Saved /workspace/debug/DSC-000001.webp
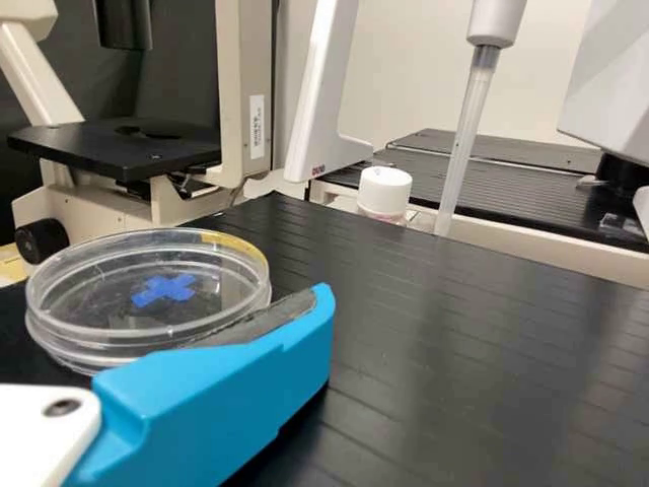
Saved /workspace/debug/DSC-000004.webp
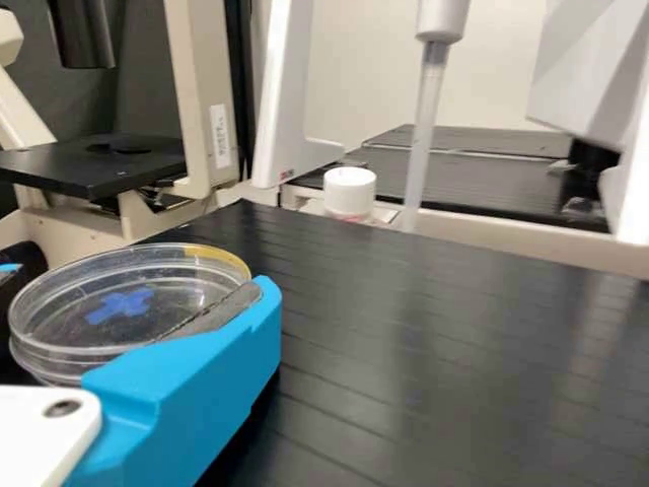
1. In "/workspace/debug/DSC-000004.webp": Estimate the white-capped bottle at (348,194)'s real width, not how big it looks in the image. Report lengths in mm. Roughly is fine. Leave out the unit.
42
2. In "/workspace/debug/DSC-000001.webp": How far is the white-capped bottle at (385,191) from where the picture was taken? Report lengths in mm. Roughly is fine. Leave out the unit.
355
